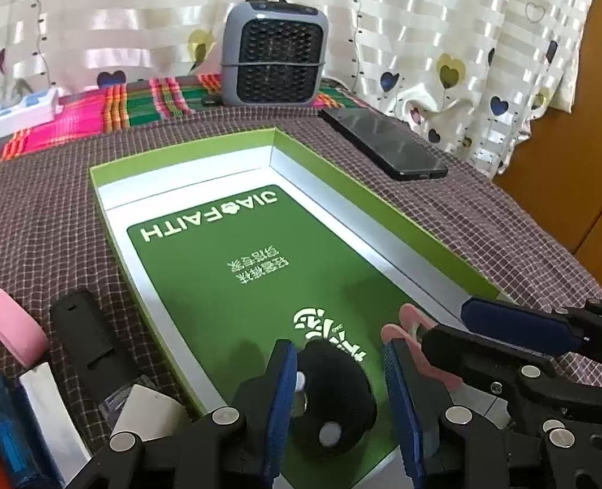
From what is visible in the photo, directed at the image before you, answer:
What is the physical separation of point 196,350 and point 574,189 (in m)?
0.97

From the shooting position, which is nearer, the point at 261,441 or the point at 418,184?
the point at 261,441

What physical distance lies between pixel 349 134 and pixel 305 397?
1.000ft

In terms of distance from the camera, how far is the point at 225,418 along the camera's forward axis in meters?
0.08

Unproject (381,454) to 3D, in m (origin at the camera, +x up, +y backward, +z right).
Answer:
(-0.087, -0.123, 0.032)

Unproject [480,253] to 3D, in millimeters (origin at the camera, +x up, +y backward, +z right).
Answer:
(-6, -242, 138)

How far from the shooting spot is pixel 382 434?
0.427ft

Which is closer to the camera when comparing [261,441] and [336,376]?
[261,441]

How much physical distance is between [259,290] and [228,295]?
1.7 cm

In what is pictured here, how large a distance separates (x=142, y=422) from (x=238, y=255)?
0.383 feet

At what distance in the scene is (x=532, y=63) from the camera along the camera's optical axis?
0.60 m

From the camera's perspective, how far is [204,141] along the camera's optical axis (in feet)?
0.77

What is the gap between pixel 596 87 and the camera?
1.898 ft

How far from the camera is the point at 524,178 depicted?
826mm

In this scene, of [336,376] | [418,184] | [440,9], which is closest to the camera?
[336,376]

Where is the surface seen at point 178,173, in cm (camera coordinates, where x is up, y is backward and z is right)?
(5.0, -23.2, -8.7)

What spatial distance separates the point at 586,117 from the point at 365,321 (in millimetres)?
909

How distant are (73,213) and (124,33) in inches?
13.34

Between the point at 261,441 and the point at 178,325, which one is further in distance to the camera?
the point at 178,325

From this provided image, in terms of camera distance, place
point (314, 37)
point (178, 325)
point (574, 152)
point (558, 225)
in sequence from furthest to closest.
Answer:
point (558, 225), point (574, 152), point (314, 37), point (178, 325)

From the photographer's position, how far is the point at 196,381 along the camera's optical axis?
13.8 cm

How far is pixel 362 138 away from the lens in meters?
0.35

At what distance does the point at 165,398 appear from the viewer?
0.343ft
